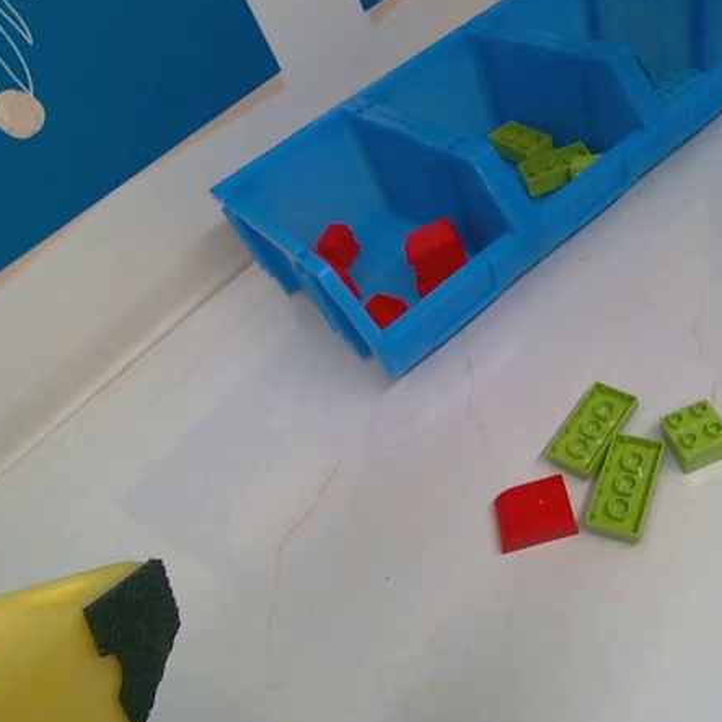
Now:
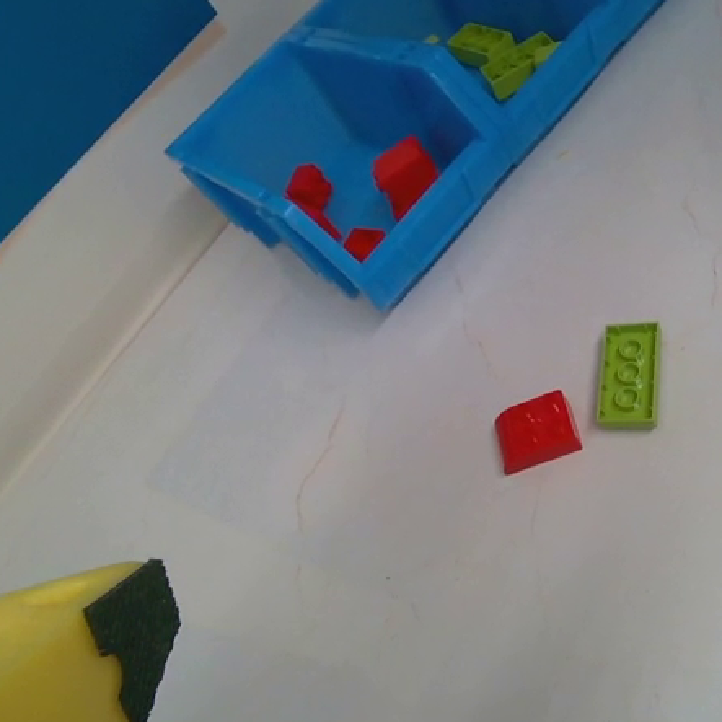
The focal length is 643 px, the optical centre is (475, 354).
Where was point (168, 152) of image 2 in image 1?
[213, 191]
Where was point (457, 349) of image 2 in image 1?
[459, 428]
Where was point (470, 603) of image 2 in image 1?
[438, 685]
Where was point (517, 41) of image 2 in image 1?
[556, 146]
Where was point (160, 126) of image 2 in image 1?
[206, 163]
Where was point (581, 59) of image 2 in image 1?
[614, 176]
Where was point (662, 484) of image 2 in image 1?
[641, 596]
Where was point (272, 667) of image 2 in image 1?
[227, 720]
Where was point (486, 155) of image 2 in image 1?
[515, 250]
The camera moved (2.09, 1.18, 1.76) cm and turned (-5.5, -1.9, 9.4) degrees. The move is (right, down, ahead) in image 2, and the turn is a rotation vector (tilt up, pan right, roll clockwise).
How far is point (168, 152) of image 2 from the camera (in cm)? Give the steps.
In image 1: (213, 191)
Lens distortion: small
With the camera's turn undone = (213, 191) rotated by (5.5, 1.9, -9.4) degrees = (203, 171)
Disparity in x = 203 - 168 = 35 px
Pixels from centre = 203 - 475 = -272 px
Depth = (focal length * move right - pixels from centre * move ahead) / disparity = (643 * 2.09 - (-272) * 1.76) / 35 = (1343.87 - (-478.72)) / 35 = 1822.59 / 35 = 52.1 cm
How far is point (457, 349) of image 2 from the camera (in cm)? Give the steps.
In image 1: (459, 428)
Lens distortion: small
With the camera's turn undone = (459, 428) rotated by (5.5, 1.9, -9.4) degrees = (487, 366)
Disparity in x = 487 - 457 = 30 px
Pixels from centre = 487 - 475 = 12 px
Depth = (focal length * move right - pixels from centre * move ahead) / disparity = (643 * 2.09 - 12 * 1.76) / 30 = (1343.87 - 21.12) / 30 = 1322.75 / 30 = 44.1 cm
